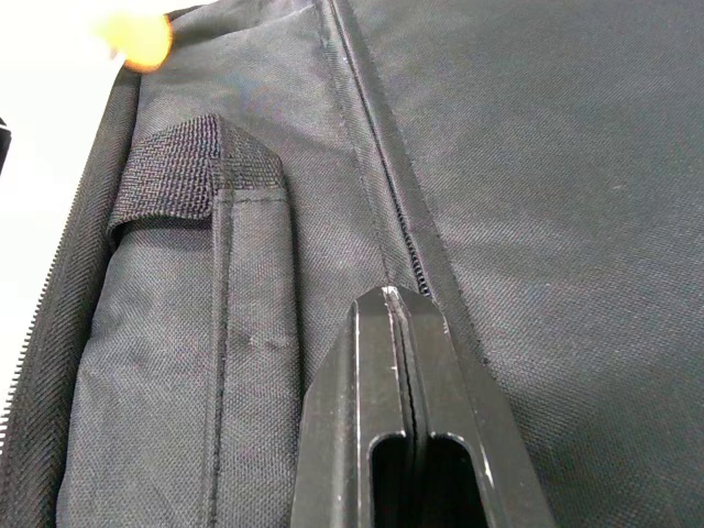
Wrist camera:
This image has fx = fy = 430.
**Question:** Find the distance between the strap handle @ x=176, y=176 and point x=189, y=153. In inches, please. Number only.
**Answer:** 0.3

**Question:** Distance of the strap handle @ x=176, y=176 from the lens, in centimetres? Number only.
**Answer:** 12.3

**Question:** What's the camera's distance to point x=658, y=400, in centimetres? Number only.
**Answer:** 8.3

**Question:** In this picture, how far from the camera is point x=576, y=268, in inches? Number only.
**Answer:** 3.9

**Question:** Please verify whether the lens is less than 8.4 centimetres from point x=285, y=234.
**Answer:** no

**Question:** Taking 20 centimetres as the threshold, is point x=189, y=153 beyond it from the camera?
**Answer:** no

